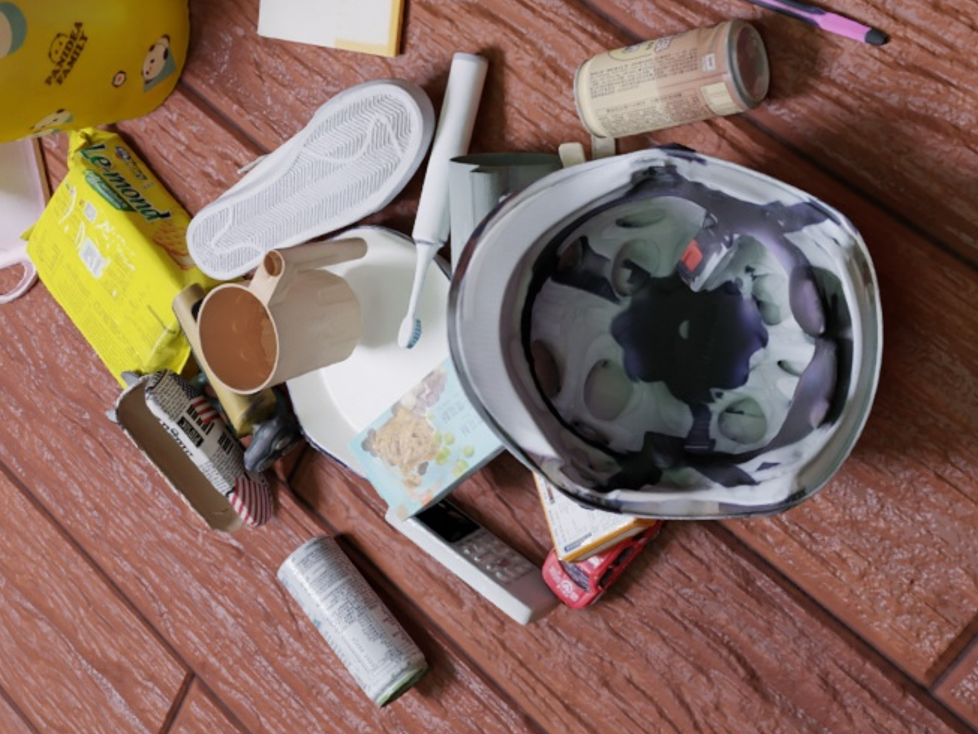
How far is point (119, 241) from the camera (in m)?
1.220
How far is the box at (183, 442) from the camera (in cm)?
117.2
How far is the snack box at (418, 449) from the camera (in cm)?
100.6
